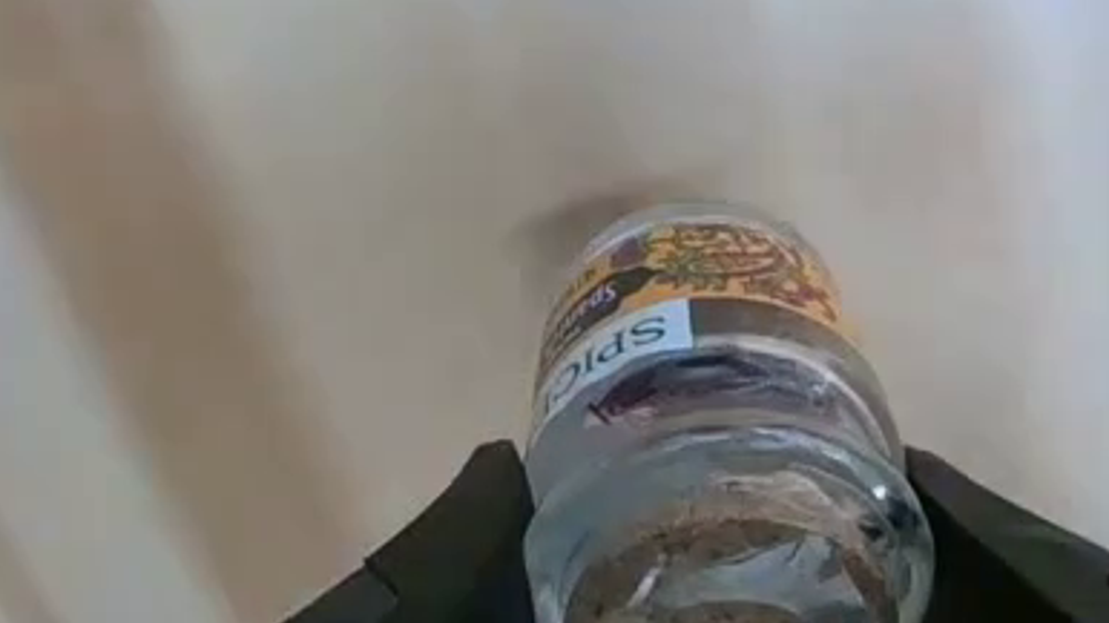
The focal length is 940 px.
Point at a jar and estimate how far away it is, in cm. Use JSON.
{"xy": [731, 538], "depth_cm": 7.5}
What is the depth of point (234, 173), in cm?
16.0
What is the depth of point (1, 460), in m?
0.182
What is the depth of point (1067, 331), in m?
0.167
